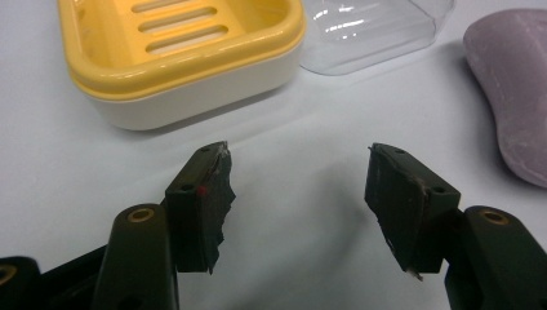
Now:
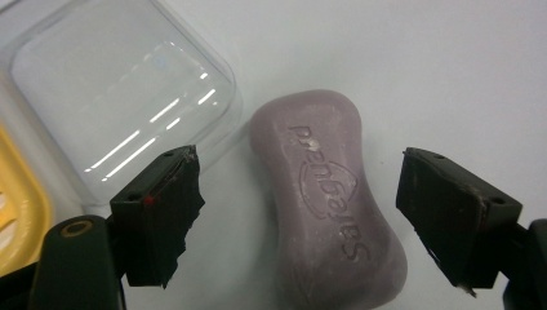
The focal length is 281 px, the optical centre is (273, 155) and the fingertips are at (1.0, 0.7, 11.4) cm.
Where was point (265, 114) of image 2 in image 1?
[502, 16]
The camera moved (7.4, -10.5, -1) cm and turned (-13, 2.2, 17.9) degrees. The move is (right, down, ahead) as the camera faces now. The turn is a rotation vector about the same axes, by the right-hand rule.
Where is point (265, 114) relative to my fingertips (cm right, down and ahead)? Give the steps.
In image 1: (502, 16)
Lens distortion: small
With the camera's turn undone = (502, 16) rotated by (13, -2.2, -17.9) degrees = (453, -146)
Disparity in y = -146 - 114 = -260 px
Pixels from centre = -146 - 155 = -301 px
Depth = (focal length * move down - pixels from centre * move ahead) / disparity = (281 * (-10.5) - (-301) * (-1)) / (-260) = (-2950.5 - 301) / (-260) = -3251.5 / (-260) = 12.5 cm
Right of the camera = (x - centre x) * depth / focal length = (265 - 273) * 12.5 / 281 = -0.4 cm
Down from the camera = (y - centre y) * depth / focal length = (114 - 155) * 12.5 / 281 = -1.8 cm
Offset = (right, down, depth) - fingertips = (-0.4, -1.8, 12.5) - (1.0, 0.7, 11.4) = (-1.4, -2.5, 1.1) cm
Would closing now pinch that exact spot? no
